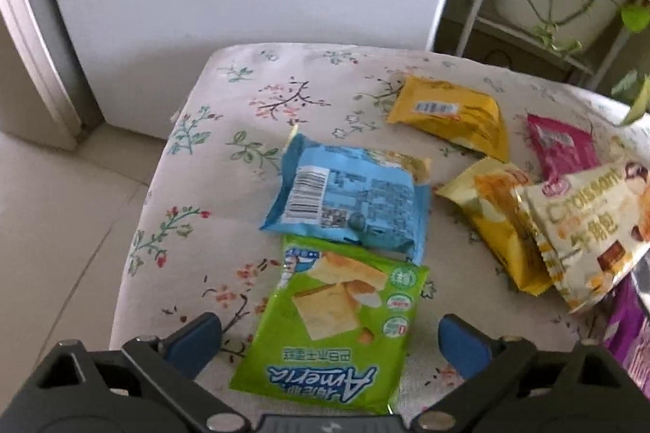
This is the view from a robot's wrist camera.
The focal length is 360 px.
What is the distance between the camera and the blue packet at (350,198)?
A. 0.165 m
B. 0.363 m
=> A. 0.165 m
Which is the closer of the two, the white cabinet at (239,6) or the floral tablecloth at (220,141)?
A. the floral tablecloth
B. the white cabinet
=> A. the floral tablecloth
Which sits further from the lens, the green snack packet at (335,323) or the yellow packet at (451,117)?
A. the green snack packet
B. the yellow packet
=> B. the yellow packet
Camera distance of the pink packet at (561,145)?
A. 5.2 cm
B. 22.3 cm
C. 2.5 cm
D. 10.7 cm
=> B. 22.3 cm
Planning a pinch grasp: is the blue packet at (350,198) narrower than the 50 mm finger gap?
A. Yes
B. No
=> B. No
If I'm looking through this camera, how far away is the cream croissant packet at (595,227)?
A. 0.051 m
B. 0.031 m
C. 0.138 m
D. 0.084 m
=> C. 0.138 m
